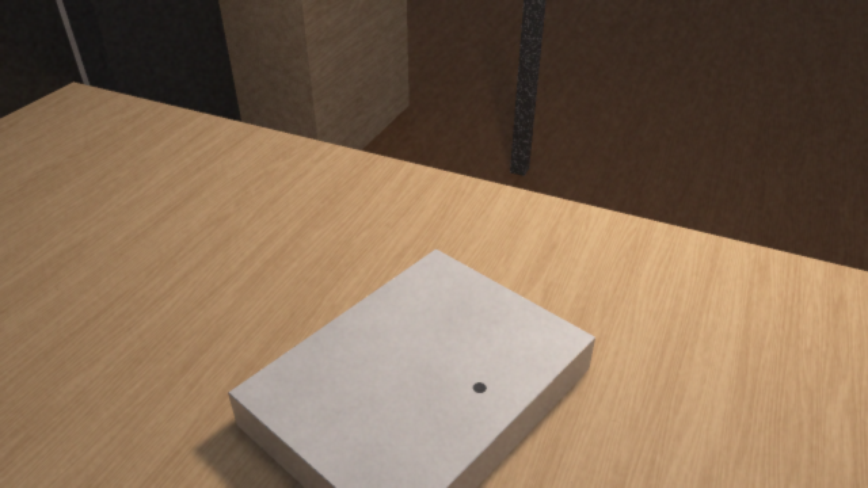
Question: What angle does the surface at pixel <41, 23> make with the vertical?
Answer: around 0°

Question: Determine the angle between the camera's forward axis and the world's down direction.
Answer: around 52°

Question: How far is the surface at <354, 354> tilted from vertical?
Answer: around 90°

